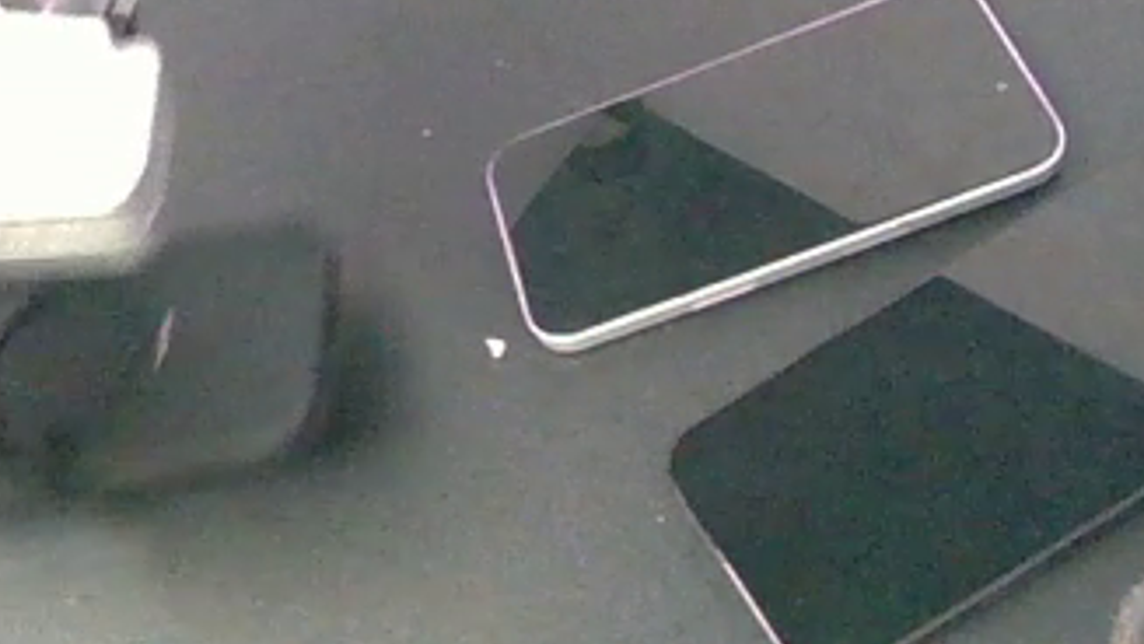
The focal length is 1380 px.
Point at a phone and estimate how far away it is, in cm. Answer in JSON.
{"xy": [886, 120], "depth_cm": 36.9}
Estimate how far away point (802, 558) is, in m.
0.315
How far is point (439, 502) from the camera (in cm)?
35.6
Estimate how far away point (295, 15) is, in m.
0.474
